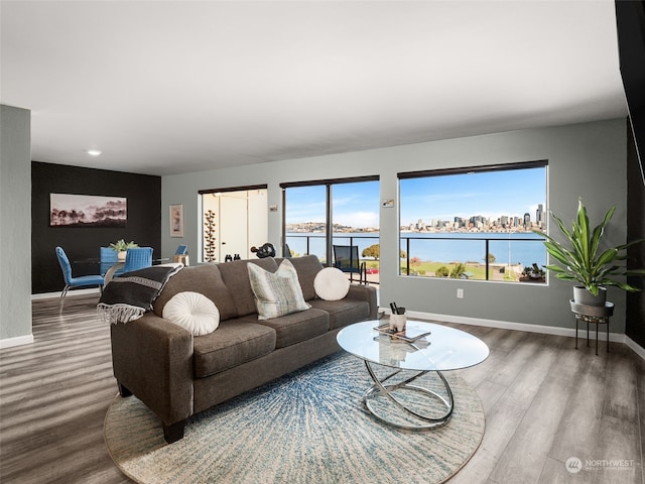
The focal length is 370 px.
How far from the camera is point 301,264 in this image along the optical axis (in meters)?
4.03

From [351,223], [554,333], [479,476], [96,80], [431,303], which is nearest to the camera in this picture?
[479,476]

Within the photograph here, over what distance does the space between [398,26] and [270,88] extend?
4.42 feet

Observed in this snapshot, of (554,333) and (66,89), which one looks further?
(554,333)

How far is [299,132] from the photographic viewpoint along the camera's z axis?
15.4 feet

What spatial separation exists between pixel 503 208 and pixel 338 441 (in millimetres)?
4450

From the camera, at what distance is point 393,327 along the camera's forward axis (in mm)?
2744

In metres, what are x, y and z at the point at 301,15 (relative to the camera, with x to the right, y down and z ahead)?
(-0.12, -1.36, 2.20)

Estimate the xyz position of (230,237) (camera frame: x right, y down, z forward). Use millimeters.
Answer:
(-2340, -115, 9289)

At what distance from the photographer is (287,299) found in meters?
3.19

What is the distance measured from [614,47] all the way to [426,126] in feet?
6.63

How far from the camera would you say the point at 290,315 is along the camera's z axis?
123 inches

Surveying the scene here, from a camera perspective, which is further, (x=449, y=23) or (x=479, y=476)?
(x=449, y=23)

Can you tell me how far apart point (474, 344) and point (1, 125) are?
491cm

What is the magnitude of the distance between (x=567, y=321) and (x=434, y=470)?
10.8 feet

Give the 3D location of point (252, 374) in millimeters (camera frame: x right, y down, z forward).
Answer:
(-483, 914, 2525)

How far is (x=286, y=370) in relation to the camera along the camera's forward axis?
9.27ft

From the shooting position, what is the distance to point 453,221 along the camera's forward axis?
5.67m

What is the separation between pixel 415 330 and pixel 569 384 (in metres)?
1.32

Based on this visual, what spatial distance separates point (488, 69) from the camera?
113 inches

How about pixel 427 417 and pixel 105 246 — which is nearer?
pixel 427 417

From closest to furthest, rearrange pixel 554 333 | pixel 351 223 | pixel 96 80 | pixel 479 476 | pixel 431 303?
pixel 479 476
pixel 96 80
pixel 554 333
pixel 431 303
pixel 351 223

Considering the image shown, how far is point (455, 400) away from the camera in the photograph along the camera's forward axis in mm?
2627
